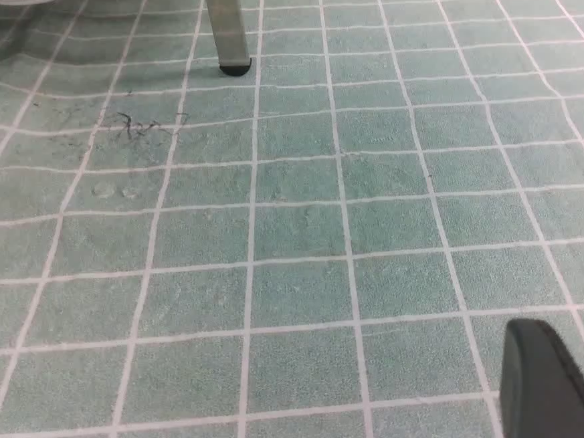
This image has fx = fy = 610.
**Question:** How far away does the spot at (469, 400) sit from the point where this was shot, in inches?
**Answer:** Roughly 9.0 inches.

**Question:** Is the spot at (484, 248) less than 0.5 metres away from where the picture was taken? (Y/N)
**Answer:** Y.

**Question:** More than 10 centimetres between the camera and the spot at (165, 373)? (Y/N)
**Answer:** Y.

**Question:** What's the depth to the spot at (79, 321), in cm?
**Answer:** Roughly 27.4 centimetres.

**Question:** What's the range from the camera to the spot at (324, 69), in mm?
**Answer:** Roughly 403 millimetres.

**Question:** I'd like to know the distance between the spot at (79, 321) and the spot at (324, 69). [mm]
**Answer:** Roughly 224 millimetres.

